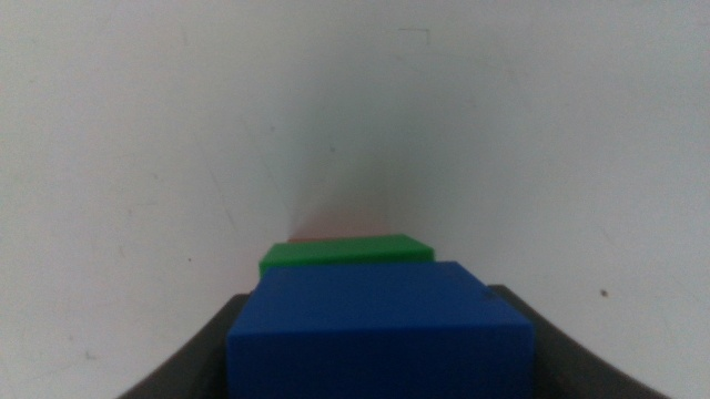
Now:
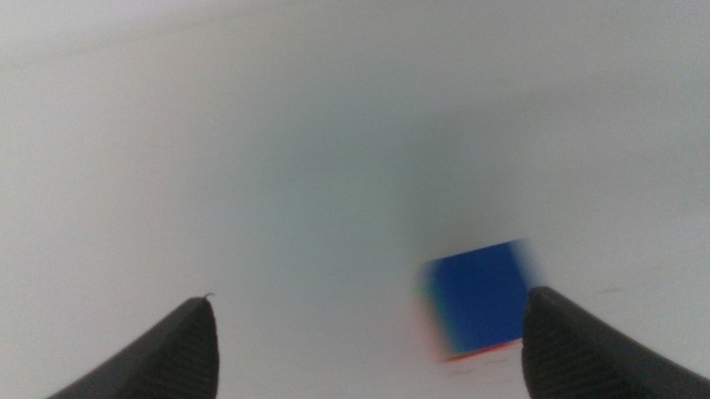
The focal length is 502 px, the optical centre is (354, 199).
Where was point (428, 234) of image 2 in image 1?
[337, 138]
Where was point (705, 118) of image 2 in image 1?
out of view
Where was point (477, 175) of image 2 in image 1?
[451, 53]
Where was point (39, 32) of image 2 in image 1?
out of view
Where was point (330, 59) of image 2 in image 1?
out of view
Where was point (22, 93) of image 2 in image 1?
out of view
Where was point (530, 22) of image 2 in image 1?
out of view
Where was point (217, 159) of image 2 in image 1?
out of view
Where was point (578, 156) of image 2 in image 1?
[629, 65]
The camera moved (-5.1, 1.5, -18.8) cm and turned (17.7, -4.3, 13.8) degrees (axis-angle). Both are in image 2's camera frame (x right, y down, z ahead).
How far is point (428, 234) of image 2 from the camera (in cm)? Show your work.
In image 1: (337, 138)
Lens distortion: small
Without the rotation = (337, 138) rotated by (-17.7, 4.3, -13.8) degrees = (379, 294)
Disparity in y = 294 − 234 = 60 px
Pixels from centre = 294 − 199 = 95 px
Depth = (focal length × move down − pixels from centre × move ahead) ÷ disparity = (502 × 1.5 − 95 × (-18.8)) ÷ 60 = (753 − (-1786)) ÷ 60 = 2539 ÷ 60 = 42.3 cm
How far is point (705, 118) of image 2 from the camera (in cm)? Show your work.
In image 1: out of view, so can't triangulate
Depth by eye ≈ 45.3 cm
